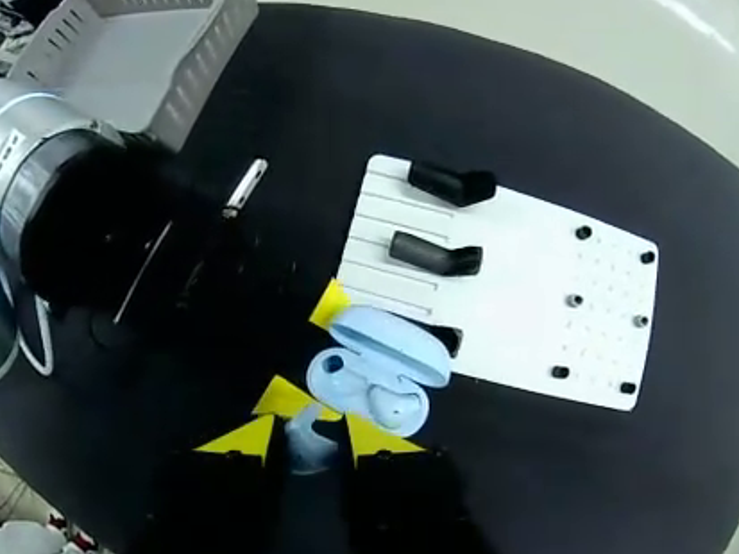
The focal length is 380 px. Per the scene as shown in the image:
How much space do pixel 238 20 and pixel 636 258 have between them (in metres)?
0.471

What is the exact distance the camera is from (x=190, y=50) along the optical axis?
0.863 ft

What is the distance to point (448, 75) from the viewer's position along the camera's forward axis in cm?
33.4

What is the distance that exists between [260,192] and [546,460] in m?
0.345

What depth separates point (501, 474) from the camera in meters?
0.274

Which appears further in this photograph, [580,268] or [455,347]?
[580,268]

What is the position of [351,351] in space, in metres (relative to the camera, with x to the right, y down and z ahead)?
(-0.007, 0.029, 0.144)

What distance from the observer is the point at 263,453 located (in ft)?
0.276

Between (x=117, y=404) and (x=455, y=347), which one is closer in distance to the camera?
(x=455, y=347)

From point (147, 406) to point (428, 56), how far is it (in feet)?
1.441

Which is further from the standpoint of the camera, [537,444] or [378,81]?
[378,81]

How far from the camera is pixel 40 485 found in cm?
27.1

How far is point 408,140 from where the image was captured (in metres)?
0.322

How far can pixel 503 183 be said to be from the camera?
313 mm

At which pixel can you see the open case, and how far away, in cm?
[382,376], 14.2 cm

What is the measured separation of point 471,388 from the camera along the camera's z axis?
28.6cm

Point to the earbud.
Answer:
(308, 440)

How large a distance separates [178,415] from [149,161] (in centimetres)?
25.4

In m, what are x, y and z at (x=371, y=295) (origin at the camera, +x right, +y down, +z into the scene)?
(0.001, 0.015, 0.295)
